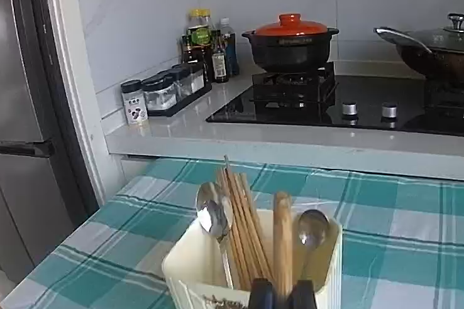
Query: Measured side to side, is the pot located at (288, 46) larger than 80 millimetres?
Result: yes
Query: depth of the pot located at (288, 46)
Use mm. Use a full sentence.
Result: In camera coordinates, the pot located at (288, 46) has a depth of 876 millimetres.
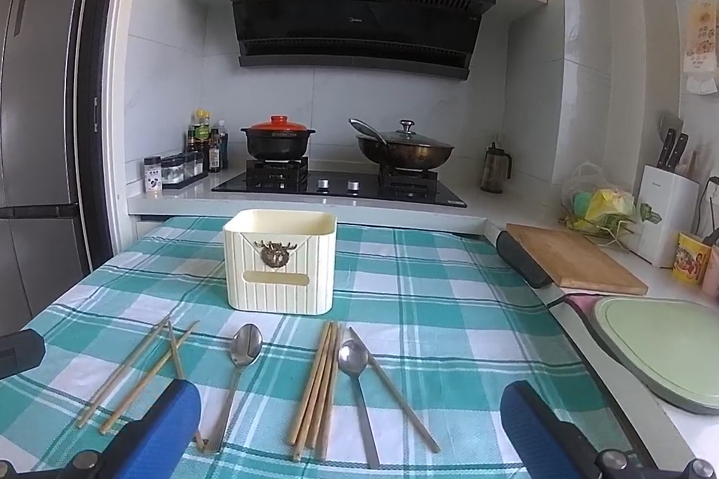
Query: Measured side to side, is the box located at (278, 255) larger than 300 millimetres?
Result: no
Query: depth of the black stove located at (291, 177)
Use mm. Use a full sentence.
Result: In camera coordinates, the black stove located at (291, 177) has a depth of 1118 millimetres.
